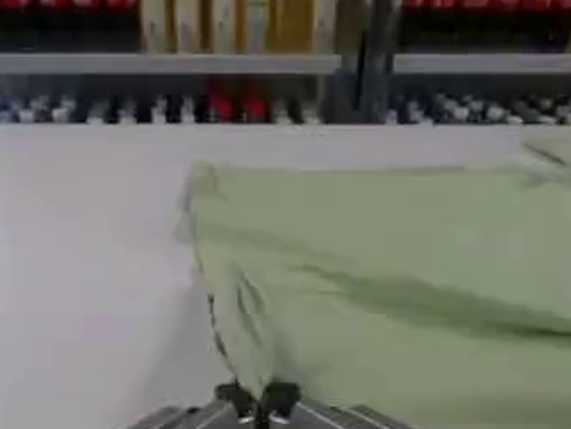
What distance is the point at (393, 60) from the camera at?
1215mm
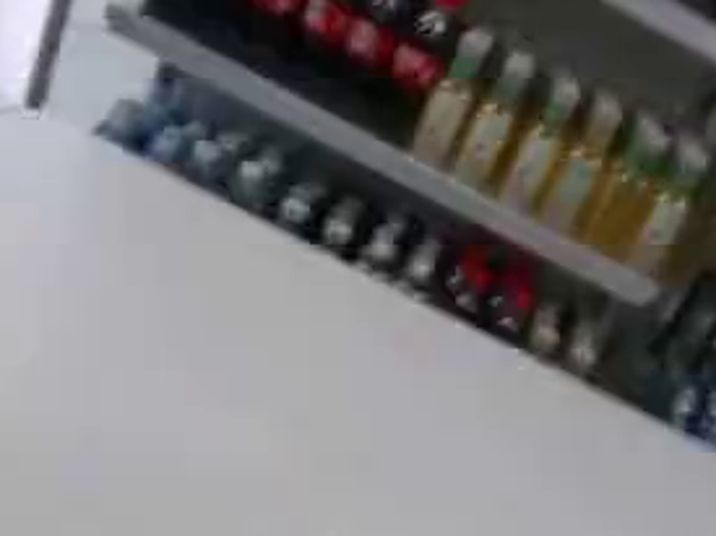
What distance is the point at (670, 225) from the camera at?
1247mm
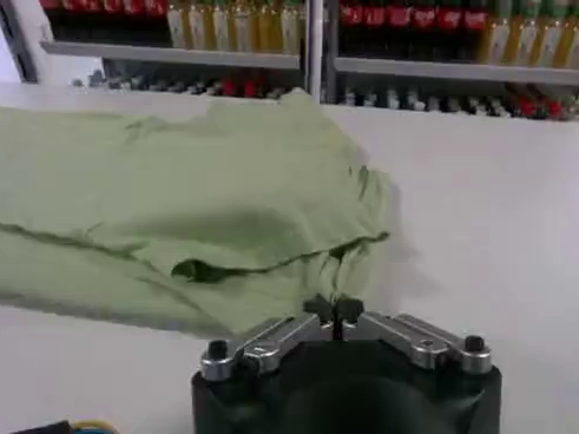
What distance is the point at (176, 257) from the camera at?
279mm
